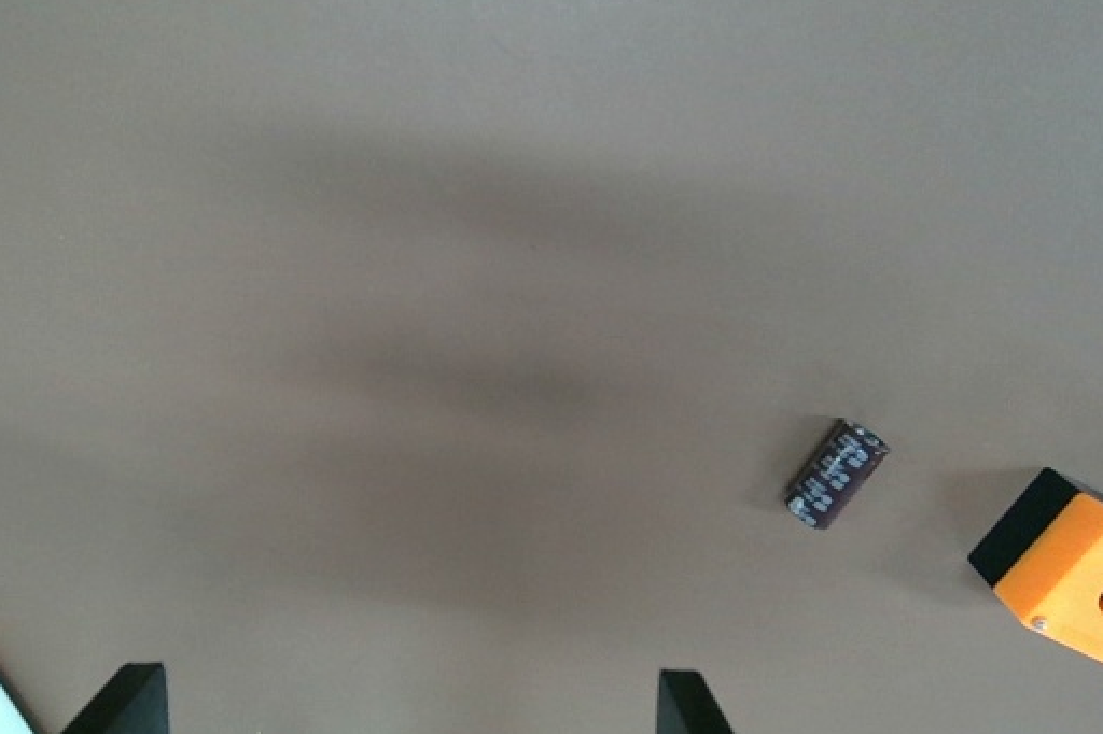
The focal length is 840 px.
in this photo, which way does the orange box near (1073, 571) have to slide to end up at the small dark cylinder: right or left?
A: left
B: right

A

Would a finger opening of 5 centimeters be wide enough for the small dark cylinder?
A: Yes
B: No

A

